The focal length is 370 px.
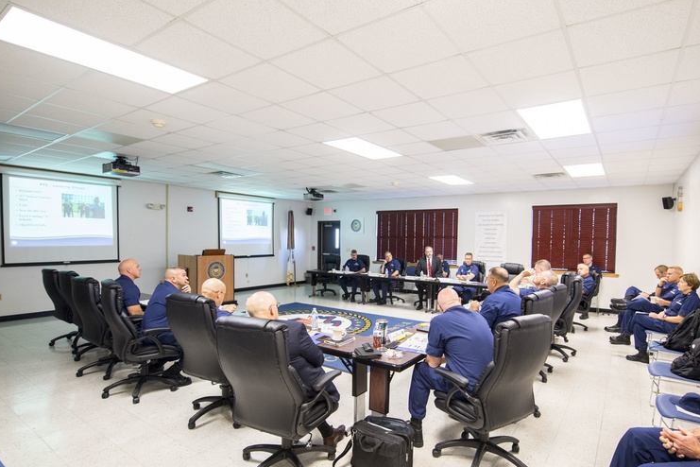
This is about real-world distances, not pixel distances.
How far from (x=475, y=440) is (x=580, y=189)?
24.0ft

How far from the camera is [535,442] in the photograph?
2692 millimetres

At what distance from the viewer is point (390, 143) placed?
4698 millimetres

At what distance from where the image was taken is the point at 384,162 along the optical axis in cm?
585

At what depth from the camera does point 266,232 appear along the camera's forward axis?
11391mm

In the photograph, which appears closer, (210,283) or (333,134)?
(210,283)

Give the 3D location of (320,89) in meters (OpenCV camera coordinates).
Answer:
(-0.22, -1.17, 3.12)

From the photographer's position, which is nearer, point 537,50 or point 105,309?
point 537,50

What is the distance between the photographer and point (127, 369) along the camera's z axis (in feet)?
15.4

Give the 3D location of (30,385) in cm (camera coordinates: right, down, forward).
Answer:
(-326, 158, 409)

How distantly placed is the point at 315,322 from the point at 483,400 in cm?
169

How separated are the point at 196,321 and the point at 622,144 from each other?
4991 millimetres

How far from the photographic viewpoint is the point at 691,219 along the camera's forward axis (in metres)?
5.00

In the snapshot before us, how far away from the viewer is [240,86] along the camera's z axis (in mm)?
3172

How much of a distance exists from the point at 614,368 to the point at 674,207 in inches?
176

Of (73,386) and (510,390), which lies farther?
(73,386)

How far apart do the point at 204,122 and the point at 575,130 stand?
4.03 meters

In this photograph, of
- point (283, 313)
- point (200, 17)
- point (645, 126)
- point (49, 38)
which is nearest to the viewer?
point (200, 17)

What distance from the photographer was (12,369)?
4600 mm

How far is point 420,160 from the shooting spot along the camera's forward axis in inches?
221

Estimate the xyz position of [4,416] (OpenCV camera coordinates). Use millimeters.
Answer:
(-2909, 1571, 3384)

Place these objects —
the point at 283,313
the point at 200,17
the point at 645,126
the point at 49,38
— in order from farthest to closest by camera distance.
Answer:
the point at 283,313 → the point at 645,126 → the point at 49,38 → the point at 200,17

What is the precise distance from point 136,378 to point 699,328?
19.1 ft
